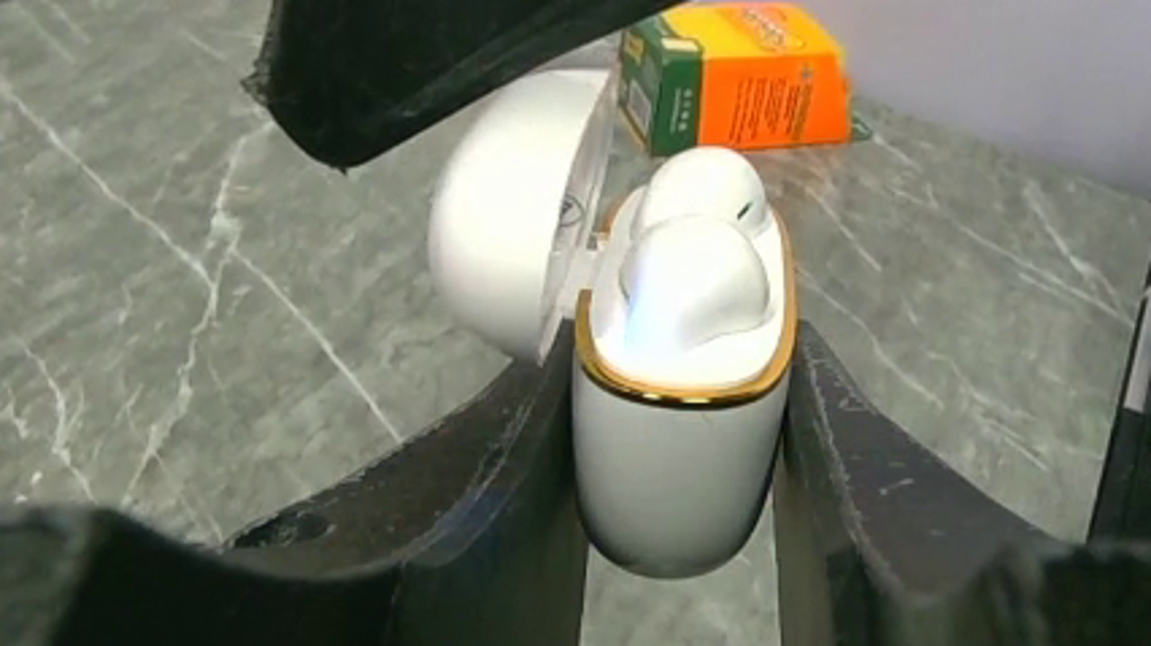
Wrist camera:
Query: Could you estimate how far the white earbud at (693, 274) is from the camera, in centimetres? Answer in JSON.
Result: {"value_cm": 10.6}
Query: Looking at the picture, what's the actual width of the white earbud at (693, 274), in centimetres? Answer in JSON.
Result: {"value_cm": 1.4}
